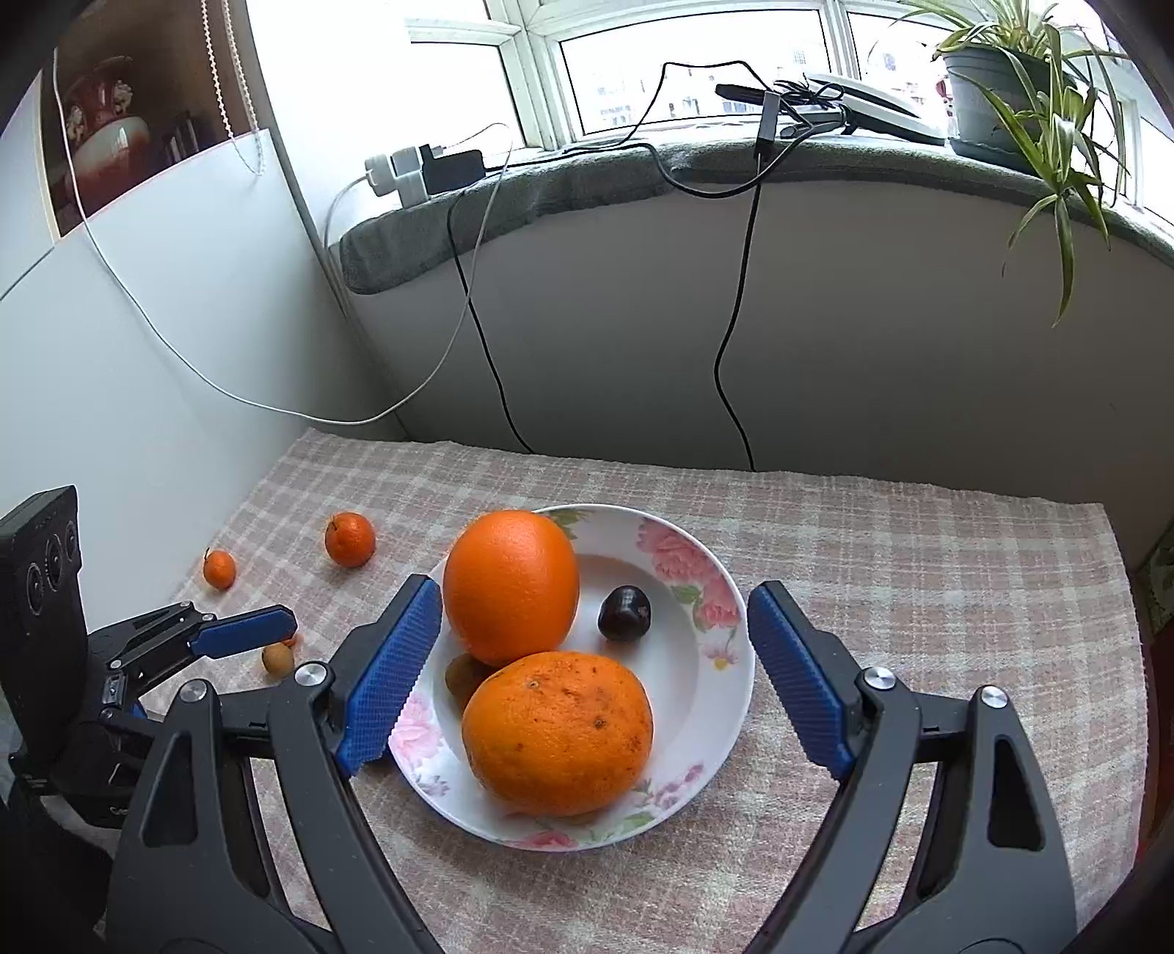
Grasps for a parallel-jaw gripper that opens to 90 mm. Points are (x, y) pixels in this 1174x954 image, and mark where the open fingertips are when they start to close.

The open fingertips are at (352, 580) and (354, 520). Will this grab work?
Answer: Yes

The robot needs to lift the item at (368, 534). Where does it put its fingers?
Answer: [[326, 568], [385, 527]]

